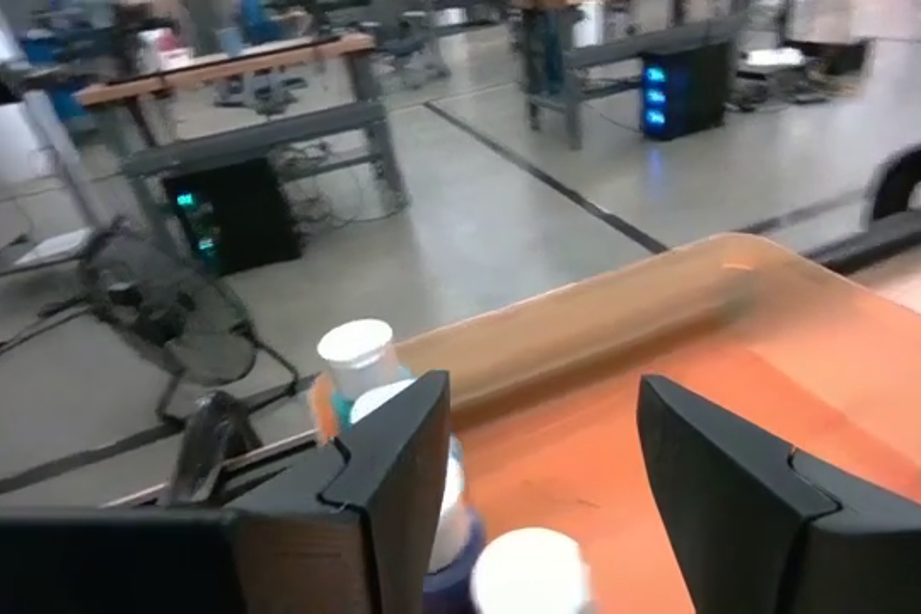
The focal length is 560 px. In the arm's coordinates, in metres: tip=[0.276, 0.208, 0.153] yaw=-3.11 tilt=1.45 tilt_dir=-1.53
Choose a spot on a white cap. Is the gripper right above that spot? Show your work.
White cap: pixel (531, 573)
Where the gripper would land: (549, 559)
Offset right in the image ~ -0.005 m
Offset up in the image ~ -0.003 m
Image right, in the arm's axes = (cos(yaw), sin(yaw)) = (cos(-3.11), sin(-3.11)) = (-1.000, -0.032)
Image up, in the arm's axes = (-sin(yaw), cos(yaw)) = (0.032, -1.000)
Move = offset right * image right + offset up * image up = -0.005 * (-1.000, -0.032) + (-0.003) * (0.032, -1.000) = (0.005, 0.003) m
Goal = tip + move = (0.276, 0.208) + (0.005, 0.003) = (0.281, 0.211) m
Distance to move = sqrt(0.005**2 + 0.003**2) = 0.006 m
Lined up (within 0.02 m)? 0.006 < 0.02, so yes
